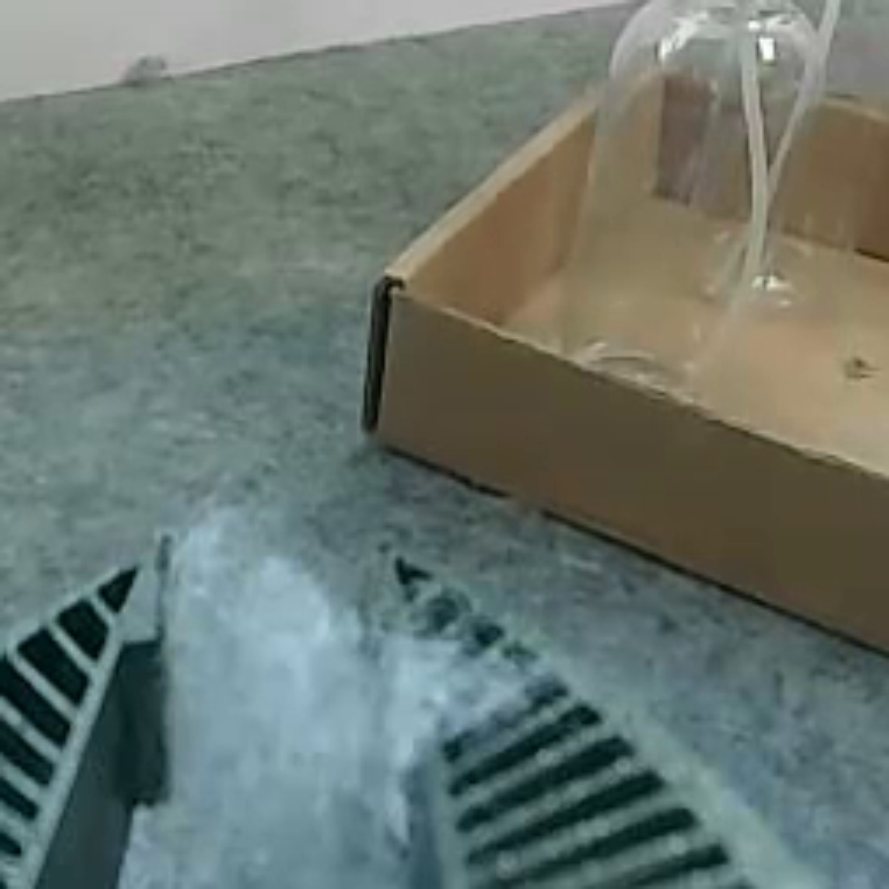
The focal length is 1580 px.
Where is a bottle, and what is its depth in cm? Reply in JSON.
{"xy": [680, 253], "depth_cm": 34.5}
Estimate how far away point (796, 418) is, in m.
0.354
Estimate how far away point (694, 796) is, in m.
0.100
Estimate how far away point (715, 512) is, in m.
0.299
